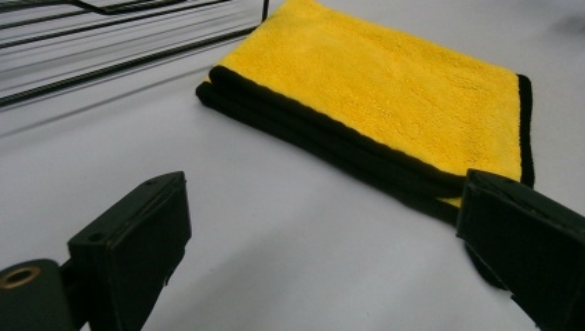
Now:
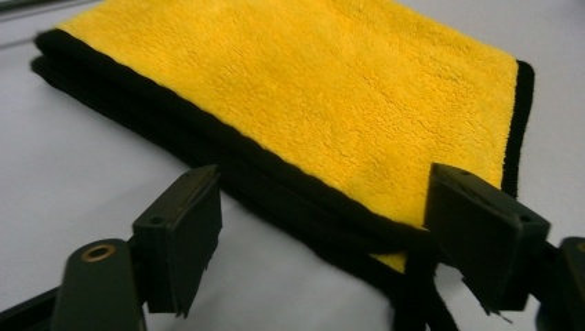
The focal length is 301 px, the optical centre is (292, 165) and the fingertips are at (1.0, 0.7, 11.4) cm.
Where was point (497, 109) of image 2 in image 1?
[509, 106]
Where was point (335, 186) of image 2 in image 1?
[413, 156]
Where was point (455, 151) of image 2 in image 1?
[486, 133]
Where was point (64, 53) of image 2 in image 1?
[227, 79]
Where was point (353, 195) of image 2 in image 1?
[425, 161]
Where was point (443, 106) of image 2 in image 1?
[471, 106]
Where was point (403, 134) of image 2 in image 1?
[447, 125]
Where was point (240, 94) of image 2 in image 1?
[336, 103]
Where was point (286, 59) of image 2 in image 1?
[359, 80]
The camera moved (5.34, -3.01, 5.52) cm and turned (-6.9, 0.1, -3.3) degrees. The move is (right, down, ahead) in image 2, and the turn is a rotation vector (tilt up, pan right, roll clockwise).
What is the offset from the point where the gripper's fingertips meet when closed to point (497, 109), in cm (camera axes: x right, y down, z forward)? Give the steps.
In image 1: (509, 106)
Lens distortion: small, but the point shifts too little to triangulate reliably
Depth by eye ≈ 15.3 cm
Right of the camera = (x - centre x) * depth / focal length = (497 - 292) * 15.3 / 301 = 10.4 cm
Down from the camera = (y - centre y) * depth / focal length = (109 - 165) * 15.3 / 301 = -2.8 cm
From the fingertips = (right, down, depth) - fingertips = (10.4, -2.8, 15.3) - (1.0, 0.7, 11.4) = (9.4, -3.5, 3.9) cm
Between the fingers? no
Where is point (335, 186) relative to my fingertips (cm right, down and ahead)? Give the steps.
In image 1: (413, 156)
Lens distortion: small
Without the rotation = (413, 156) rotated by (6.9, -0.1, 3.3) degrees = (415, 127)
Shift in x = 415 - 335 = 80 px
Pixels from centre = 415 - 292 = 123 px
Depth = (focal length * move right - pixels from centre * move ahead) / shift = (301 * 5.34 - 123 * 5.52) / 80 = (1607.34 - 678.96) / 80 = 928.38 / 80 = 11.6 cm
Right of the camera = (x - centre x) * depth / focal length = (335 - 292) * 11.6 / 301 = 1.7 cm
Down from the camera = (y - centre y) * depth / focal length = (186 - 165) * 11.6 / 301 = 0.8 cm
From the fingertips = (right, down, depth) - fingertips = (1.7, 0.8, 11.6) - (1.0, 0.7, 11.4) = (0.7, 0.1, 0.2) cm
Between the fingers? yes
